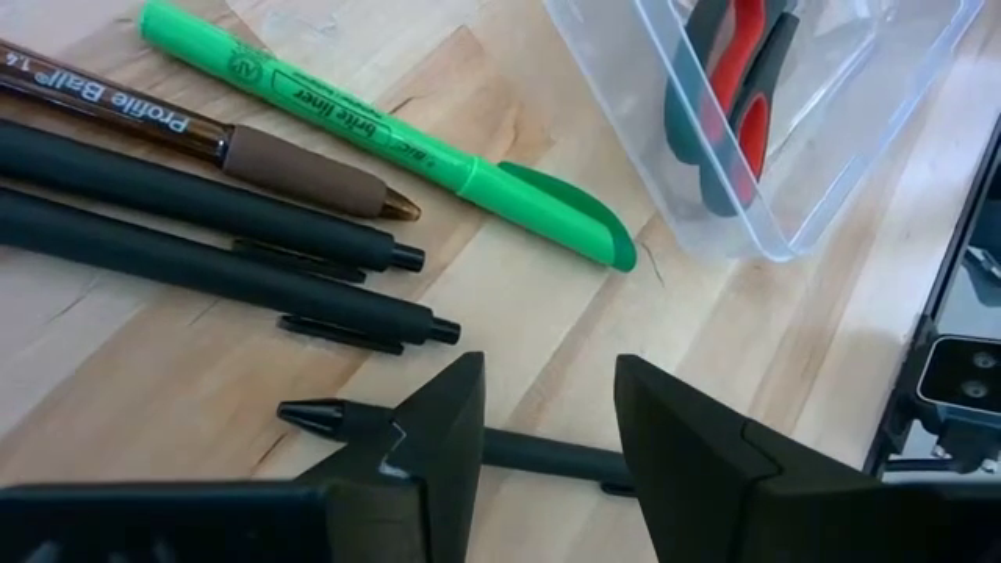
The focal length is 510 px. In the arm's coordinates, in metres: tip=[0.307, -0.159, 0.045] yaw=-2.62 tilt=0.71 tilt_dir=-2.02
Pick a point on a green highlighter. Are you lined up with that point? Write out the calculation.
Green highlighter: at (393, 143)
Where the gripper would land if it went straight down: (461, 358)
Gap right in the picture ≈ -0.023 m
Gap up in the picture ≈ 0.055 m
Picture right, in the arm's axes = (cos(yaw), sin(yaw)) = (cos(-2.62), sin(-2.62)) = (-0.867, -0.498)
Picture up, in the arm's axes = (-sin(yaw), cos(yaw)) = (0.498, -0.867)
Move = gap right × picture right + gap up × picture up = -0.023 × (-0.867, -0.498) + 0.055 × (0.498, -0.867) = (0.047, -0.036) m
New position = tip + move = (0.307, -0.159) + (0.047, -0.036) = (0.354, -0.195) m
Length of the move = √(0.047² + (-0.036)²) = 0.059 m
Lined up (within 0.02 m)? 0.059 ≥ 0.02, so no
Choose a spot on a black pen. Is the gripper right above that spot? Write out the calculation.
Black pen: at (532, 455)
Where the gripper would land if it went straight down: (461, 358)
Gap right in the picture ≈ 0.021 m
Gap up in the picture ≈ -0.029 m
Picture right, in the arm's axes = (cos(yaw), sin(yaw)) = (cos(-2.62), sin(-2.62)) = (-0.867, -0.498)
Picture up, in the arm's axes = (-sin(yaw), cos(yaw)) = (0.498, -0.867)
Move = gap right × picture right + gap up × picture up = 0.021 × (-0.867, -0.498) + (-0.029) × (0.498, -0.867) = (-0.033, 0.015) m
New position = tip + move = (0.307, -0.159) + (-0.033, 0.015) = (0.274, -0.144) m
Length of the move = √((-0.033)² + 0.015²) = 0.036 m
Lined up (within 0.02 m)? 0.036 ≥ 0.02, so no
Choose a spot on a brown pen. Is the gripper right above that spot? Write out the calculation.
Brown pen: at (236, 149)
Where the gripper would land if it went straight down: (461, 358)
Gap right in the picture ≈ -0.057 m
Gap up in the picture ≈ 0.047 m
Picture right, in the arm's axes = (cos(yaw), sin(yaw)) = (cos(-2.62), sin(-2.62)) = (-0.867, -0.498)
Picture up, in the arm's axes = (-sin(yaw), cos(yaw)) = (0.498, -0.867)
Move = gap right × picture right + gap up × picture up = -0.057 × (-0.867, -0.498) + 0.047 × (0.498, -0.867) = (0.073, -0.012) m
New position = tip + move = (0.307, -0.159) + (0.073, -0.012) = (0.380, -0.171) m
Length of the move = √(0.073² + (-0.012)²) = 0.074 m
Lined up (within 0.02 m)? 0.074 ≥ 0.02, so no
